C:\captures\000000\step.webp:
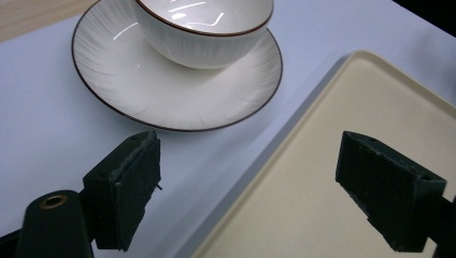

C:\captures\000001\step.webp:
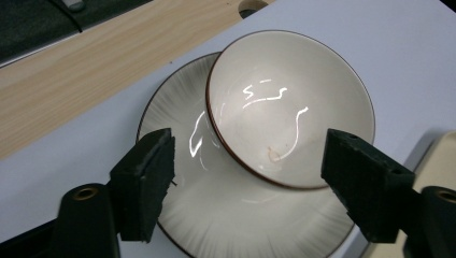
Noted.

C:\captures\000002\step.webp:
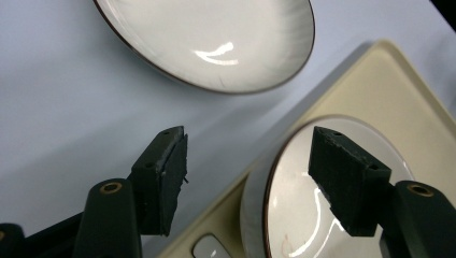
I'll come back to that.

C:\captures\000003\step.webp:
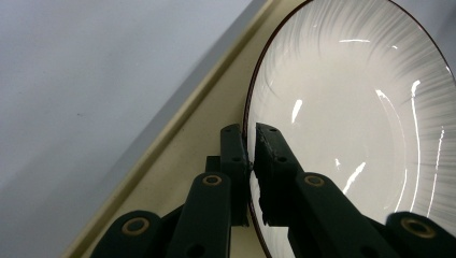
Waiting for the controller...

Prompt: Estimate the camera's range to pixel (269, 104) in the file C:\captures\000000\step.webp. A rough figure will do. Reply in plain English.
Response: Roughly 237mm from the viewpoint.

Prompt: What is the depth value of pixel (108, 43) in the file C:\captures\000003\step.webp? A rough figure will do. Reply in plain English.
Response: The camera is 125mm from pixel (108, 43) in the file C:\captures\000003\step.webp.

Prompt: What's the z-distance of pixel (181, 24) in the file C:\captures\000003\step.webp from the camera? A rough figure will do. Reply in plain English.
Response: Pixel (181, 24) in the file C:\captures\000003\step.webp sits about 140mm away.

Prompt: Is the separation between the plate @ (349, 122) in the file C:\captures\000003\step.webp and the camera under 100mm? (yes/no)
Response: No

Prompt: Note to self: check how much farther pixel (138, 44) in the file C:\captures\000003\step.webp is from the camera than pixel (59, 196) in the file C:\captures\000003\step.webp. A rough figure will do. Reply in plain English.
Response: Pixel (138, 44) in the file C:\captures\000003\step.webp is farther by 21mm.

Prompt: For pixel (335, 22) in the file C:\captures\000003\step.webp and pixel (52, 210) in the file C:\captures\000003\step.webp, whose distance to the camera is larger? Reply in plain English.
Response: pixel (335, 22) in the file C:\captures\000003\step.webp

